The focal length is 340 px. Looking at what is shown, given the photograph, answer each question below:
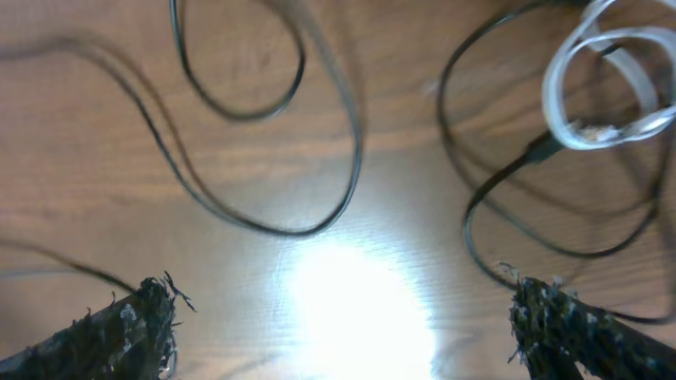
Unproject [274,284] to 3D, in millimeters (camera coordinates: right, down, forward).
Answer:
(-58, 92, 327)

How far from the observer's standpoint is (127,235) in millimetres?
337

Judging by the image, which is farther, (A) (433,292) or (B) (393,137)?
(A) (433,292)

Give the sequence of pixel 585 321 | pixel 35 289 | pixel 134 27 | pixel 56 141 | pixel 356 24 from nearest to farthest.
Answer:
pixel 585 321 < pixel 356 24 < pixel 134 27 < pixel 56 141 < pixel 35 289

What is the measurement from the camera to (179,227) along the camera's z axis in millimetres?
328

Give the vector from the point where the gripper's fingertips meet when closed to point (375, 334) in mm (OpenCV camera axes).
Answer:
(39, 104, 230)

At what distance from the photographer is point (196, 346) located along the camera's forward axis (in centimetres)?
35.5

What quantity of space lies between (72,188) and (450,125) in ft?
1.182

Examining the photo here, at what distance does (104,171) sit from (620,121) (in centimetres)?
44.7

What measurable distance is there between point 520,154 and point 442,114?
71 mm

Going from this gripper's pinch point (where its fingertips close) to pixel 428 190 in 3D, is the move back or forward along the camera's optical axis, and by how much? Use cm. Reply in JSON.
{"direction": "forward", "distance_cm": 19.5}

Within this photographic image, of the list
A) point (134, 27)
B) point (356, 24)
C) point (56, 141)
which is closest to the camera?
point (356, 24)

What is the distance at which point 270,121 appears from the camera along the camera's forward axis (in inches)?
11.63

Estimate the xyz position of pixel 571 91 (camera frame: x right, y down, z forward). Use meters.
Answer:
(0.182, -0.075, 0.260)

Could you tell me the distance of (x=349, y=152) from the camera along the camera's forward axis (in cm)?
29.2

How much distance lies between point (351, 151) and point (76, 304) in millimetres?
337

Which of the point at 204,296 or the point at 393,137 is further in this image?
the point at 204,296

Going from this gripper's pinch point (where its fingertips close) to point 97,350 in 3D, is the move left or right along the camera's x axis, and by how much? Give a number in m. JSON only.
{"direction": "left", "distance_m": 0.047}

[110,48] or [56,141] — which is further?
[56,141]

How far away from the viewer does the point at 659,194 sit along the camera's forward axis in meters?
0.267

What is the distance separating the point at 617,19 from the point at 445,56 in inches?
4.80

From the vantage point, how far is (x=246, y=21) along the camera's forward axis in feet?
0.922

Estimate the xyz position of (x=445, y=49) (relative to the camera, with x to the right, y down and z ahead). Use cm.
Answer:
(8.6, -10.9, 26.6)

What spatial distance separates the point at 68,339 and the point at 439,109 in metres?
0.268

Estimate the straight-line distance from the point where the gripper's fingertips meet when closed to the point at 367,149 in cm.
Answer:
20.8

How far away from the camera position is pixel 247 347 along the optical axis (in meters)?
0.347

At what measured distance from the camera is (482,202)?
28.6 centimetres
